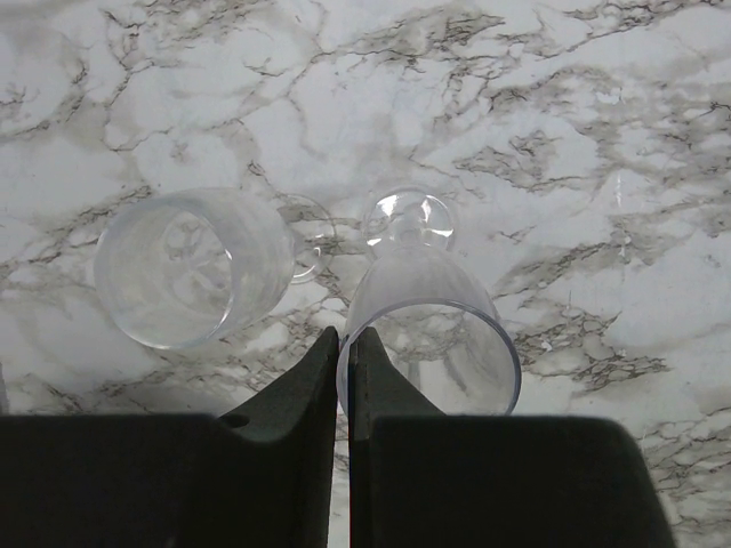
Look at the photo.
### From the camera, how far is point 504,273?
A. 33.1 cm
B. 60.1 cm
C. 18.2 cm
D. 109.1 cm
A. 33.1 cm

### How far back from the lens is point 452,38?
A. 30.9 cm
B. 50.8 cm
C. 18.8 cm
A. 30.9 cm

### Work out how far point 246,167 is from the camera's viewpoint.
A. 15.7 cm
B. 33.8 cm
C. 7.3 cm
B. 33.8 cm

